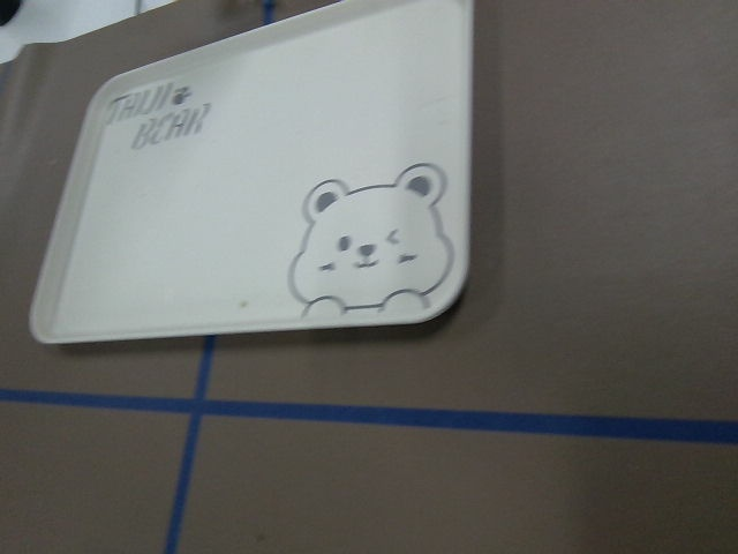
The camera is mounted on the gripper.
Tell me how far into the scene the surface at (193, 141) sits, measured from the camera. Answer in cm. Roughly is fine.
The surface at (193, 141) sits about 47 centimetres away.

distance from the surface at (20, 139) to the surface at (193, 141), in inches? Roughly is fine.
The distance is about 11 inches.

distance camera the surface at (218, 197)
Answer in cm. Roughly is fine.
43 centimetres, roughly.

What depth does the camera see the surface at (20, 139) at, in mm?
595 millimetres, roughly.

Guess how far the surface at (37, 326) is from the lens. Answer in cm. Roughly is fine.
It's 46 centimetres away.

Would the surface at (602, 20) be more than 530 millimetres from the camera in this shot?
no

